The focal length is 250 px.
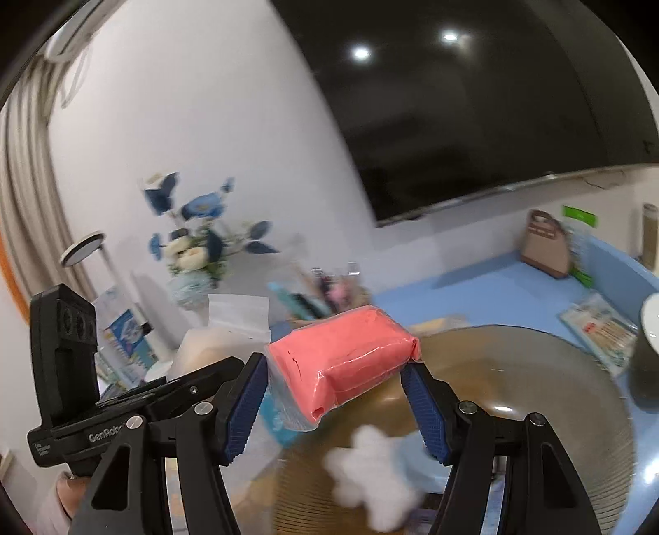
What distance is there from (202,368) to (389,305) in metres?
0.40

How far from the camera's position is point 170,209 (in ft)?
1.34

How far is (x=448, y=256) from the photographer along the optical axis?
0.48 meters

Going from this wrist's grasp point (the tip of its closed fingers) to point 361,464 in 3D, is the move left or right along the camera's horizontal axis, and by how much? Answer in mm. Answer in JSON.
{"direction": "right", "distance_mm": 22}

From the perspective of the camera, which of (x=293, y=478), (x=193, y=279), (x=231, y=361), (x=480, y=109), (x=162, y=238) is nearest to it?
(x=231, y=361)

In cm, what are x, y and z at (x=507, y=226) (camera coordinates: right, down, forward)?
(36.7, -13.7, 43.1)

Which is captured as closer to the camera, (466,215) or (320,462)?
(320,462)

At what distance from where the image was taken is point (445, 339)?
9.29 inches

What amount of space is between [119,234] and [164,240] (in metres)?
0.22

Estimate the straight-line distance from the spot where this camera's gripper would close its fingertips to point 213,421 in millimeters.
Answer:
73

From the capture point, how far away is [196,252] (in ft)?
1.27

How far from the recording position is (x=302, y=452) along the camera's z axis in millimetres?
189

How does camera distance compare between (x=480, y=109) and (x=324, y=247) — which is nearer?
(x=480, y=109)

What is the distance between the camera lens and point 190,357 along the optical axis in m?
0.14

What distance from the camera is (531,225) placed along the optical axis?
1.146 feet

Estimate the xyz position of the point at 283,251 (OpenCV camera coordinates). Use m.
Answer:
(-0.103, -0.086, 0.525)

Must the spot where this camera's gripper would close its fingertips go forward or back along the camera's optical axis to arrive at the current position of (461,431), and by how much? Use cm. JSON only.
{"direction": "back", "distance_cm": 6.5}

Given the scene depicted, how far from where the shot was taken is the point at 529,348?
182mm

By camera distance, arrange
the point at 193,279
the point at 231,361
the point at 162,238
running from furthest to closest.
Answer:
1. the point at 162,238
2. the point at 193,279
3. the point at 231,361

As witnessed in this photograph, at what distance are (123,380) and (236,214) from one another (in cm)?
63.1

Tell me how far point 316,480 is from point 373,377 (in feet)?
0.47

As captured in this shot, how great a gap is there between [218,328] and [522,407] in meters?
0.28

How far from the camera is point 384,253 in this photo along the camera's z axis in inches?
19.69

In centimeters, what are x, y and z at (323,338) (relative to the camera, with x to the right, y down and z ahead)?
(-0.4, 2.1, 11.5)

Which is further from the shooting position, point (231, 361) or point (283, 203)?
point (283, 203)

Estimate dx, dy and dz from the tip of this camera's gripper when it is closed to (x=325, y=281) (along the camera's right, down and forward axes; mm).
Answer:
(-10, -49, 184)

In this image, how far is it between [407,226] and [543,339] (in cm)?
34.7
